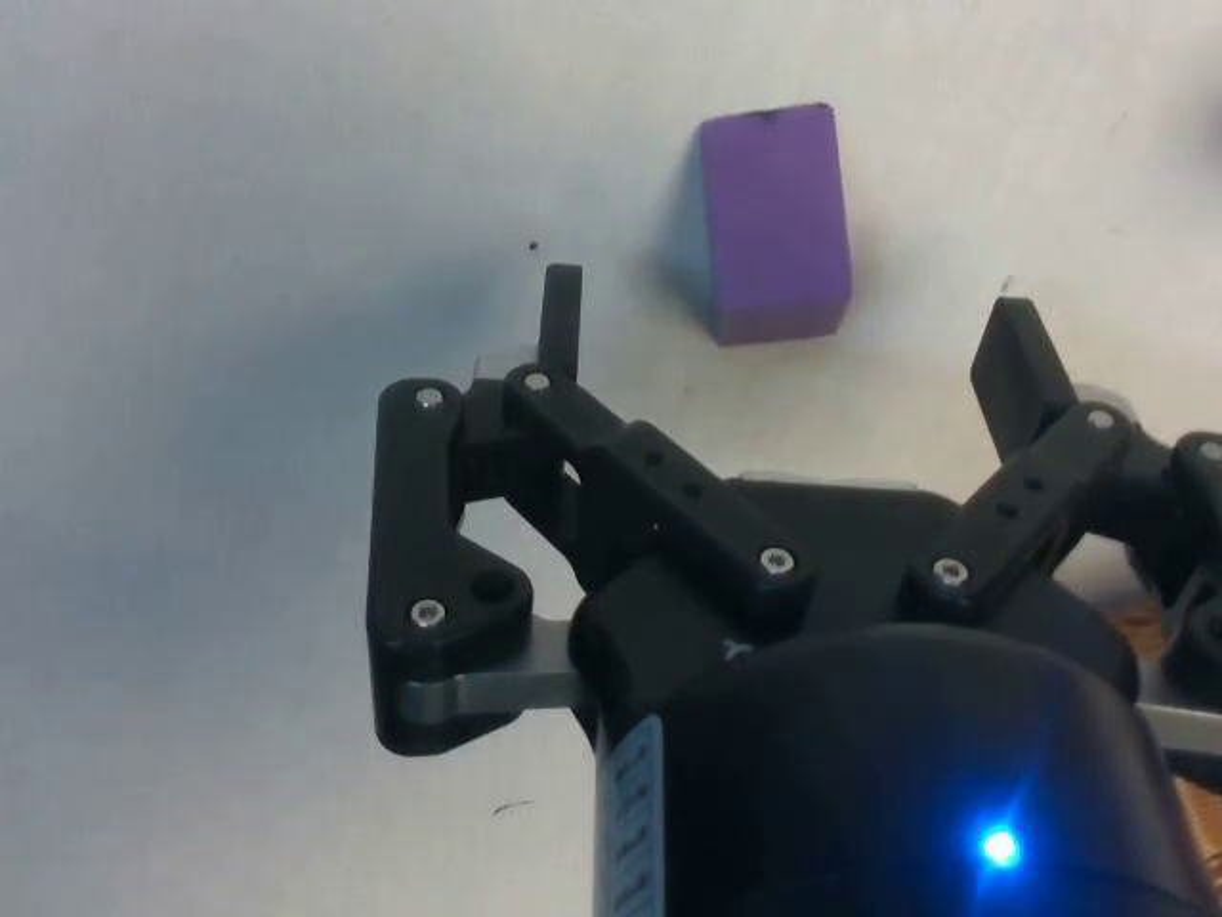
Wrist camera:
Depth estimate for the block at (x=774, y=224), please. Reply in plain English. The camera sees the block at (x=774, y=224) at a depth of 0.249 metres.
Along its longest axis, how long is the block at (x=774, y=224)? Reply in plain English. Based on the photo, the length of the block at (x=774, y=224) is estimated at 0.053 metres.
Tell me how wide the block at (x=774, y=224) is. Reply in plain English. The estimated width of the block at (x=774, y=224) is 0.029 metres.
